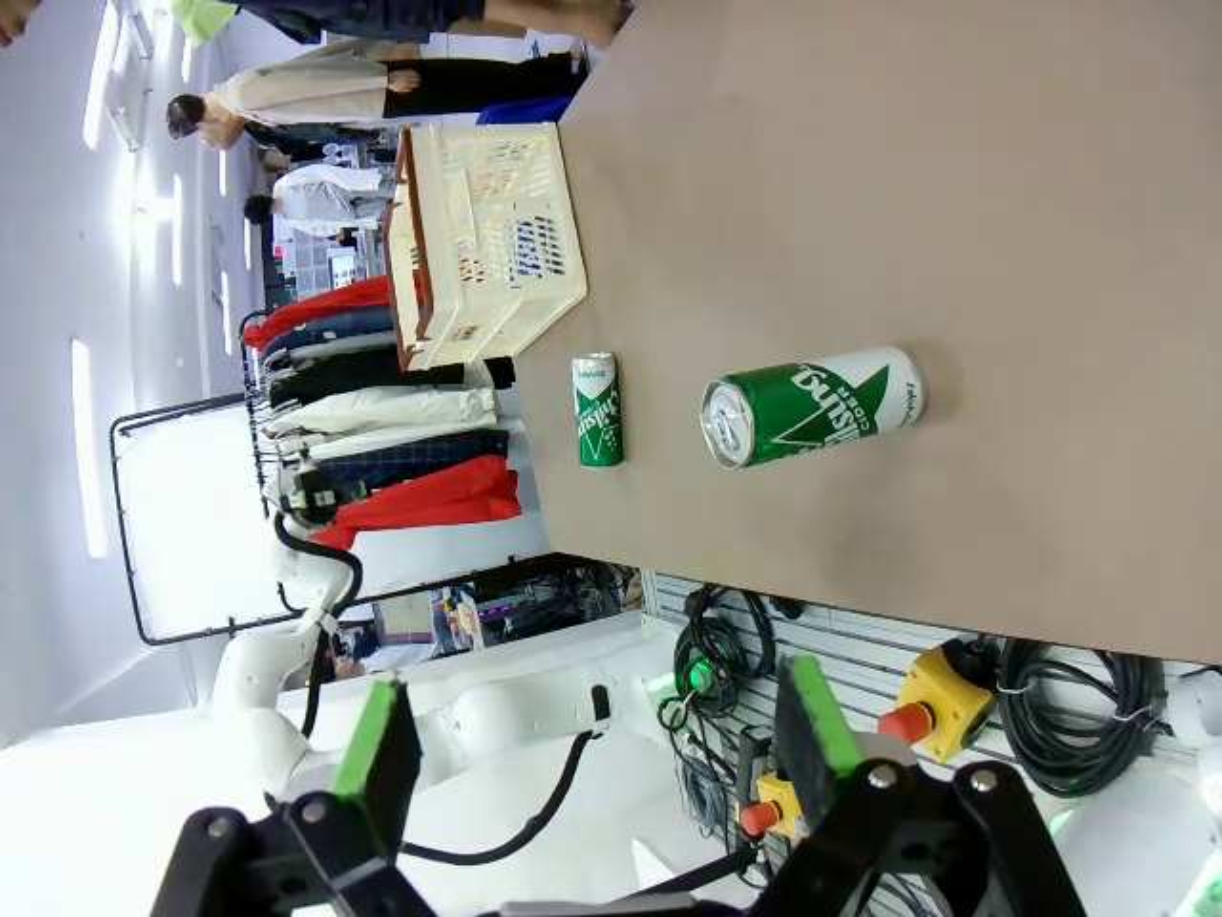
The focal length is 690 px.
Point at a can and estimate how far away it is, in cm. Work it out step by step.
Position in the image: (791, 409)
Edges: (804, 364), (821, 448)
Size in the image = √((821 − 804)² + (448 − 364)²) = 86 px
Real size ≈ 4.7 cm
Distance = focal length × real size / size in the image = 690 × 4.7 / 86 = 37.7 cm
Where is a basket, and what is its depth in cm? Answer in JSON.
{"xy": [482, 230], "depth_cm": 79.9}
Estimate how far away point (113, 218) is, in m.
3.372
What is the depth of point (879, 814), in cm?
8.8
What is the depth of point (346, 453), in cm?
208.4
